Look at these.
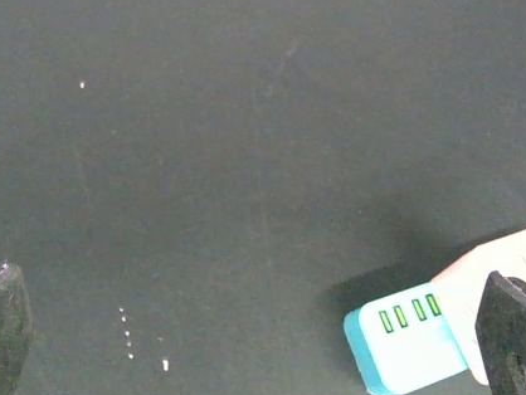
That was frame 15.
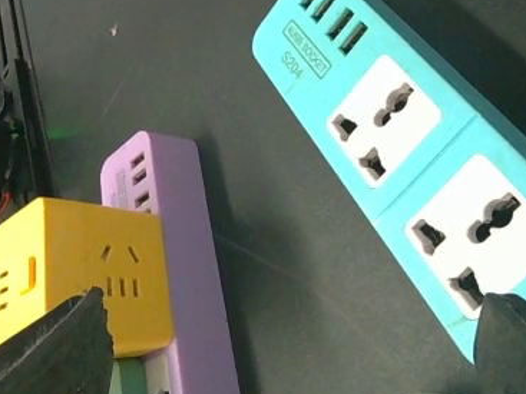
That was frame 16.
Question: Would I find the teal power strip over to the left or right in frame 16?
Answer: Right.

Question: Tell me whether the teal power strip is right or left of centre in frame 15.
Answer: Right.

